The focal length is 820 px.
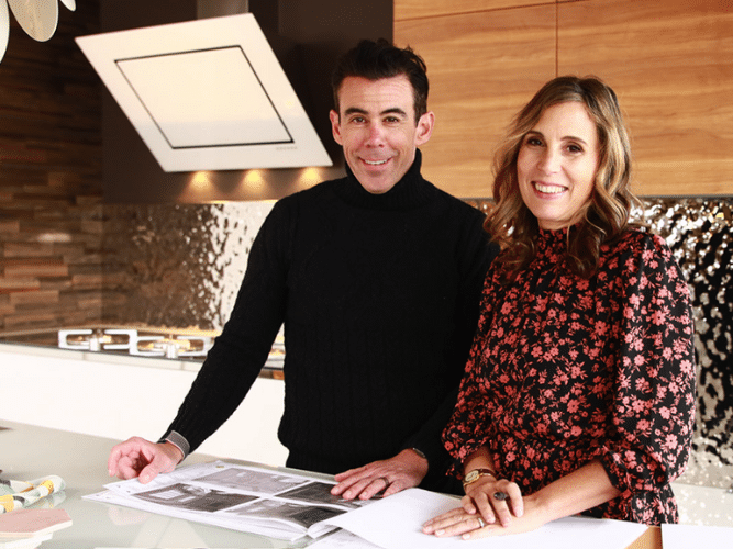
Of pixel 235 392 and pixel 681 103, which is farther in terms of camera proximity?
pixel 681 103

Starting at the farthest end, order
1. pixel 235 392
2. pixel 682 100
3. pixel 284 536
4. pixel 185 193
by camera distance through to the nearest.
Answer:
pixel 185 193, pixel 682 100, pixel 235 392, pixel 284 536

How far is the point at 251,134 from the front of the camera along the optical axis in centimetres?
315

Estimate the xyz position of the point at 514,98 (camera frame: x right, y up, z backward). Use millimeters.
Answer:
(462, 549, -2571)

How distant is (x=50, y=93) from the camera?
12.2 feet

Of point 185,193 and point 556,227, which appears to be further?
point 185,193

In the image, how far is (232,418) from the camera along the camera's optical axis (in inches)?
110

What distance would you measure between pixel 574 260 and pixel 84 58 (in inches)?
130

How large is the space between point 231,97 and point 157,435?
1277 millimetres

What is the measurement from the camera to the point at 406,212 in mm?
1609

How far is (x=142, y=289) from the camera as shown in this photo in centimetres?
376

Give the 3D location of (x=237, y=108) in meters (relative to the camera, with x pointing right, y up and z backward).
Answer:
(-0.48, 0.63, -3.10)

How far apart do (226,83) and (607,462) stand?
234cm

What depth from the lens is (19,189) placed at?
3.65 m

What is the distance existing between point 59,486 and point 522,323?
0.72 meters

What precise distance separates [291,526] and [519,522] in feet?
0.93

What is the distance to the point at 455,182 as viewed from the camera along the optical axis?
2687 millimetres

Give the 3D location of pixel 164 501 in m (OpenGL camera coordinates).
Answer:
(-0.29, -0.32, -1.16)

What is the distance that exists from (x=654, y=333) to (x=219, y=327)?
8.63 feet

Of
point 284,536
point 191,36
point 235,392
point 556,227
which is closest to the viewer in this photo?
point 284,536

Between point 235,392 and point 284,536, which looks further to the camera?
point 235,392

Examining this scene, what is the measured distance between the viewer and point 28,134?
144 inches

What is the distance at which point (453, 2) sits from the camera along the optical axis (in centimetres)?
266
